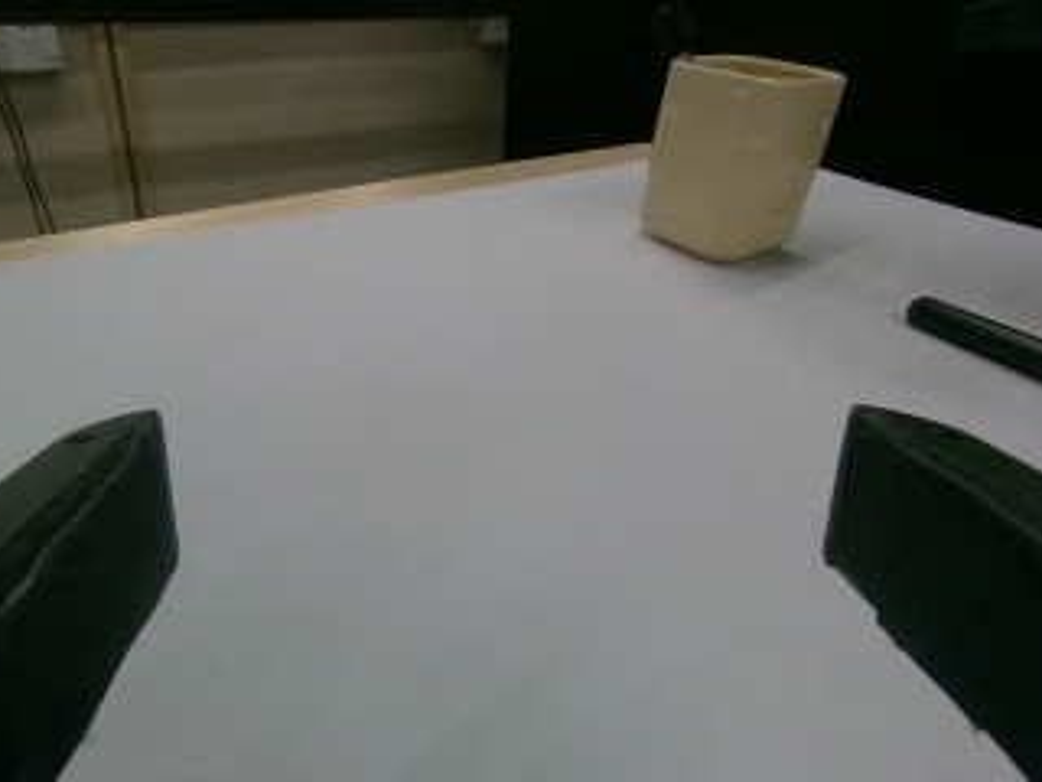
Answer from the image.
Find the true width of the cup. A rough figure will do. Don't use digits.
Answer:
ninety-seven millimetres
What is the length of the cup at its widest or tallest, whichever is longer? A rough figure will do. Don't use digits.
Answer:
one hundred thirty-seven millimetres
